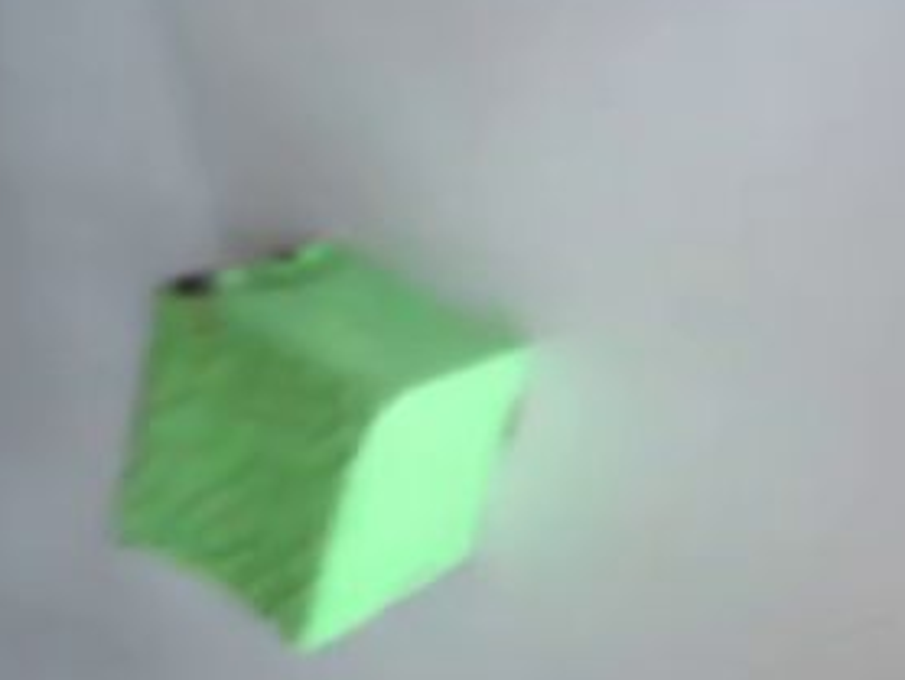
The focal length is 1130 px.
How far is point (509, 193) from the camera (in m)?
0.135
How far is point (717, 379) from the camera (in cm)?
12.5
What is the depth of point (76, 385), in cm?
18.7
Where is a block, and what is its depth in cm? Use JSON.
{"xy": [327, 408], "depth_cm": 11.5}
